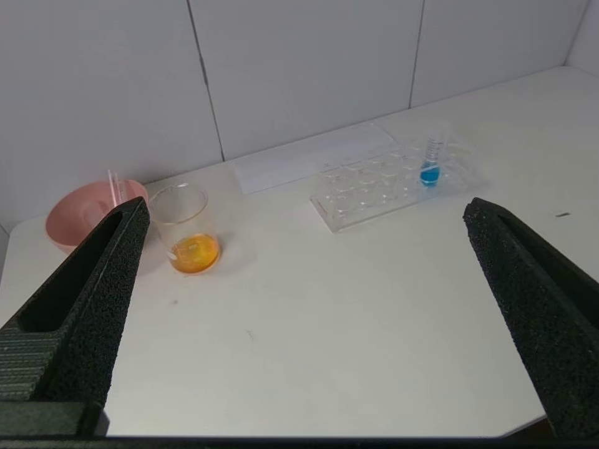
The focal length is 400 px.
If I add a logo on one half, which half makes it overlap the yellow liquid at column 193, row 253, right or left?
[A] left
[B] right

A

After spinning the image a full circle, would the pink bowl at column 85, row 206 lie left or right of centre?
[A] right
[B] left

B

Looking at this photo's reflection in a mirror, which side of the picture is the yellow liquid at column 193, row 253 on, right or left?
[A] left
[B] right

B

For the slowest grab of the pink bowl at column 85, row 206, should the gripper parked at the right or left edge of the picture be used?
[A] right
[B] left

A

